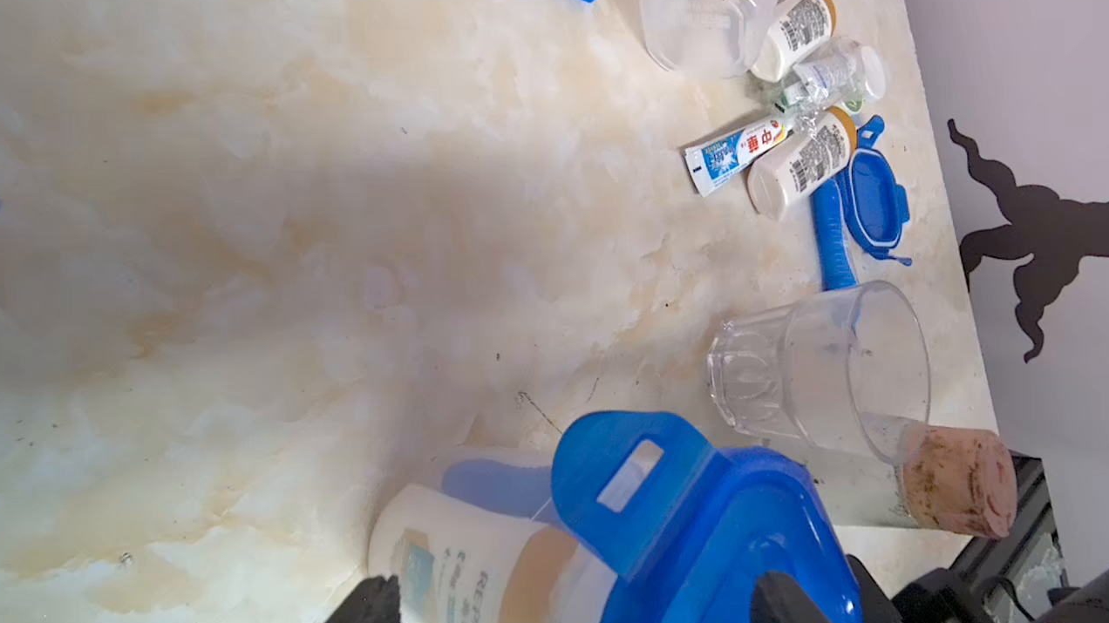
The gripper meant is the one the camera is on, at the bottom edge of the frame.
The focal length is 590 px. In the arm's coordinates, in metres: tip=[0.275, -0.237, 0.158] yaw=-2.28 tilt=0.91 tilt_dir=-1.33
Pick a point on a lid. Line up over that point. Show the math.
Lid: at (693, 517)
Spot straight below the gripper: (327, 508)
Offset right in the picture: about 0.028 m
Offset up in the picture: about 0.012 m
Picture right, in the arm's axes = (cos(yaw), sin(yaw)) = (cos(-2.28), sin(-2.28)) = (-0.651, -0.759)
Picture up, in the arm's axes = (-sin(yaw), cos(yaw)) = (0.759, -0.651)
Move = offset right * picture right + offset up * picture up = 0.028 * (-0.651, -0.759) + 0.012 * (0.759, -0.651) = (-0.009, -0.029) m
New position = tip + move = (0.275, -0.237) + (-0.009, -0.029) = (0.266, -0.266) m
Distance to move = sqrt((-0.009)^2 + (-0.029)^2) = 0.030 m
Lined up already (within 0.02 m)? 0.030 >= 0.02, so no
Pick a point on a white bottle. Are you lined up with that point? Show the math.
White bottle: at (815, 154)
Spot straight below the gripper: (327, 508)
Offset right in the picture: about 0.296 m
Offset up in the picture: about 0.194 m
Picture right, in the arm's axes = (cos(yaw), sin(yaw)) = (cos(-2.28), sin(-2.28)) = (-0.651, -0.759)
Picture up, in the arm's axes = (-sin(yaw), cos(yaw)) = (0.759, -0.651)
Move = offset right * picture right + offset up * picture up = 0.296 * (-0.651, -0.759) + 0.194 * (0.759, -0.651) = (-0.045, -0.351) m
New position = tip + move = (0.275, -0.237) + (-0.045, -0.351) = (0.230, -0.588) m
Distance to move = sqrt((-0.045)^2 + (-0.351)^2) = 0.354 m
Lined up (within 0.02 m)? 0.354 >= 0.02, so no
